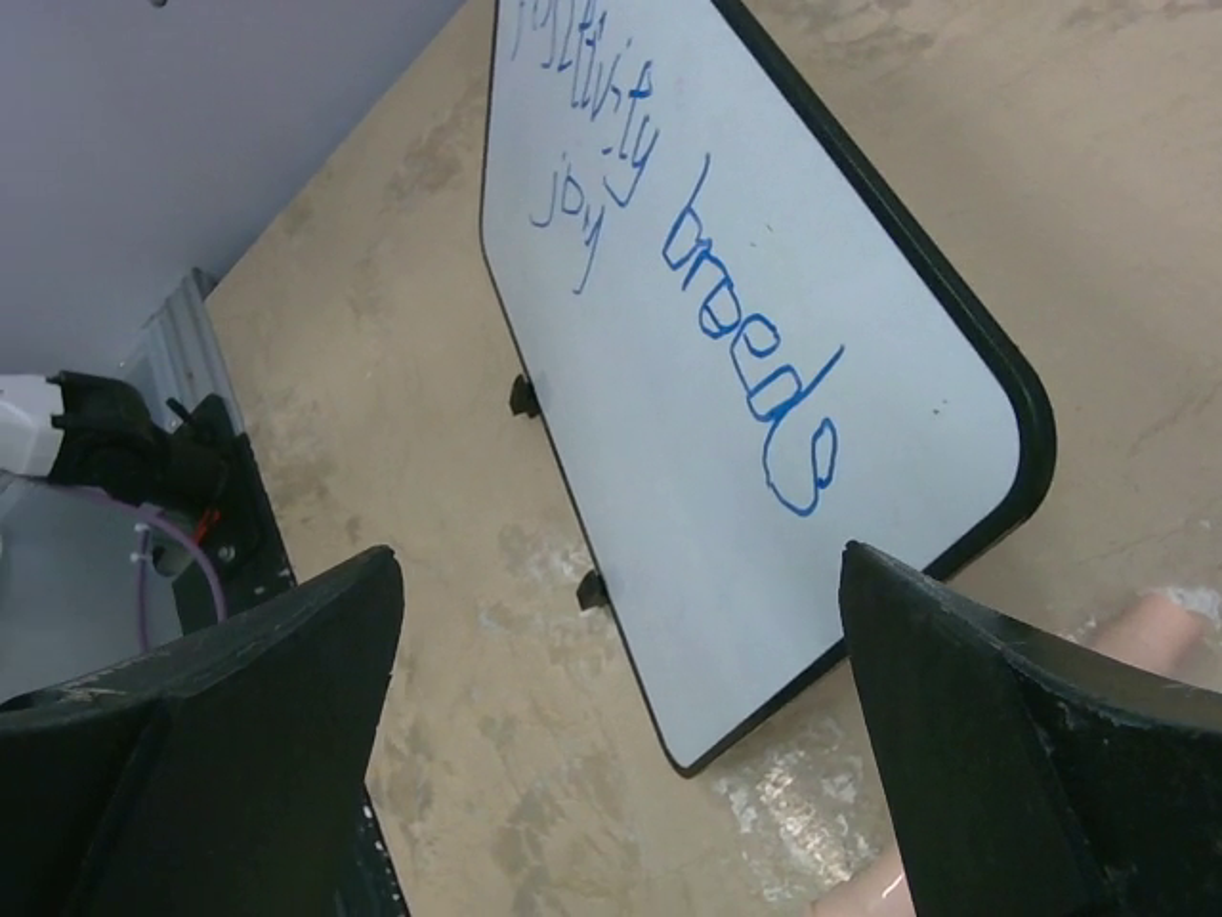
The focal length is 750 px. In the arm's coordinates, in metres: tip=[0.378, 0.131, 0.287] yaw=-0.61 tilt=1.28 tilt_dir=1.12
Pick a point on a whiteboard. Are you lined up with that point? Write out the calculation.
Whiteboard: at (774, 383)
Where the gripper would land if it went straight down: (799, 641)
Offset right in the image ≈ 0.010 m, after correcting for the viewing angle (in raw pixels, the point is left of the landing spot)
Offset up in the image ≈ 0.077 m
Image right, in the arm's axes = (cos(yaw), sin(yaw)) = (cos(-0.61), sin(-0.61)) = (0.820, -0.573)
Image up, in the arm's axes = (-sin(yaw), cos(yaw)) = (0.573, 0.820)
Move = offset right × image right + offset up × image up = 0.010 × (0.820, -0.573) + 0.077 × (0.573, 0.820) = (0.052, 0.057) m
Goal = tip + move = (0.378, 0.131) + (0.052, 0.057) = (0.430, 0.188) m
Length of the move = √(0.052² + 0.057²) = 0.077 m
Lined up (within 0.02 m)? 0.077 ≥ 0.02, so no
